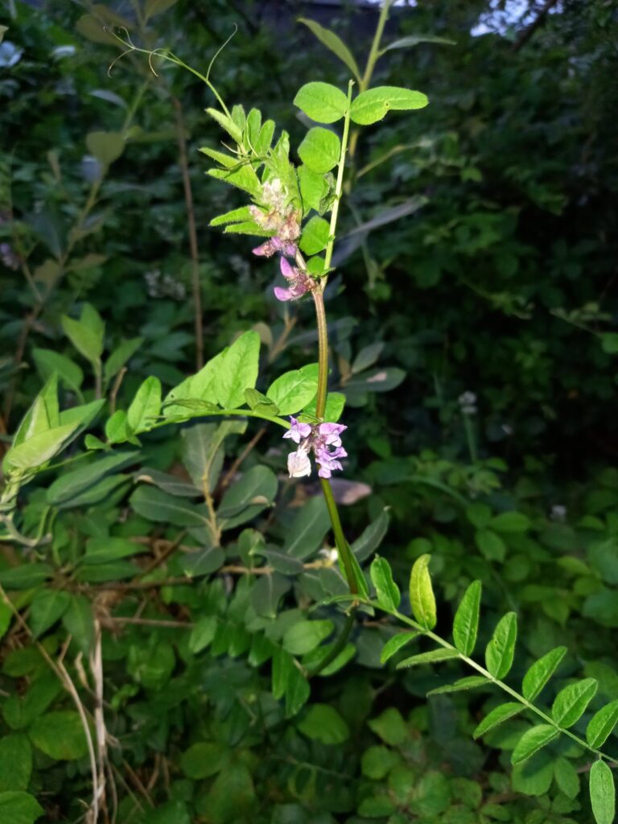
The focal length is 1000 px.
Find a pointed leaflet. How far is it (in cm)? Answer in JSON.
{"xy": [384, 103], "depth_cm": 26.3}
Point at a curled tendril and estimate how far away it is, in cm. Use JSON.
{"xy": [170, 58], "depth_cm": 28.1}
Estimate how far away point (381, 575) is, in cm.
28.6
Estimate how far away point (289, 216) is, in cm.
25.6
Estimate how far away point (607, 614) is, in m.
0.387
